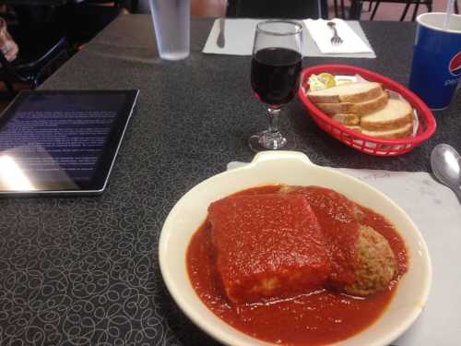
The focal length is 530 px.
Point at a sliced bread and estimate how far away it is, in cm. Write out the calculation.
Pixel: (347, 93)
Edges: (308, 97), (382, 89)
Size in pixels = √((382 − 308)² + (97 − 89)²) = 74 px
True size ≈ 10.6 cm
Distance = focal length × true size ÷ size in pixels = 530 × 10.6 ÷ 74 = 75.9 cm
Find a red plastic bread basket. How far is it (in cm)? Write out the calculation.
Pixel: (360, 137)
Edges: (301, 87), (428, 137)
Size in pixels = √((428 − 301)² + (137 − 87)²) = 136 px
True size ≈ 18.4 cm
Distance = focal length × true size ÷ size in pixels = 530 × 18.4 ÷ 136 = 71.7 cm
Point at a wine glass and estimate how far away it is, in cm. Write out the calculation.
Pixel: (275, 75)
Edges: (266, 149), (280, 20)
Size in pixels = √((280 − 266)² + (149 − 20)²) = 130 px
True size ≈ 17.2 cm
Distance = focal length × true size ÷ size in pixels = 530 × 17.2 ÷ 130 = 70.1 cm
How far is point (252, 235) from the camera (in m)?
0.531
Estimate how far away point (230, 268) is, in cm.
51.0
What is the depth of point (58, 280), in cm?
56.6
